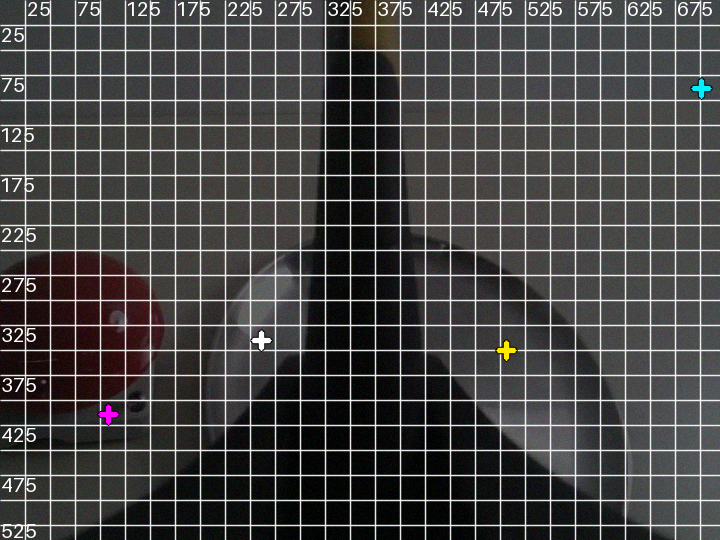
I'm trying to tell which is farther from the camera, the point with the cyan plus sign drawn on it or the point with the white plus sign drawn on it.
point with the cyan plus sign drawn on it

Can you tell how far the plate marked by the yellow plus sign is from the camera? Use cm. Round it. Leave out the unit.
40

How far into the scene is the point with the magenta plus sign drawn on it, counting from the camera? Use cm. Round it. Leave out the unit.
28

